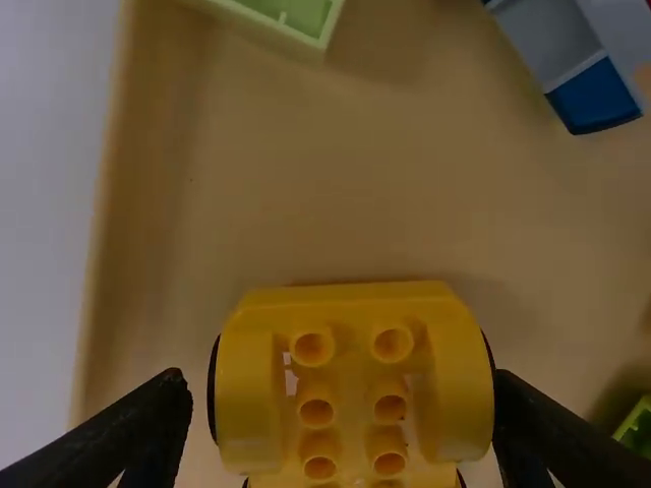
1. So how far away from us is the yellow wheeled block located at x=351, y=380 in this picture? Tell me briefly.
Maybe 89 millimetres.
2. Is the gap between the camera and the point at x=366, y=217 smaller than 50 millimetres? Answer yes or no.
No
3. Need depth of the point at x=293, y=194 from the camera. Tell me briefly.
96 millimetres from the camera.
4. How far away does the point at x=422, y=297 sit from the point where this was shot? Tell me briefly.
About 91 millimetres.
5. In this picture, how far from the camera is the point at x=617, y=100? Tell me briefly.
About 76 millimetres from the camera.
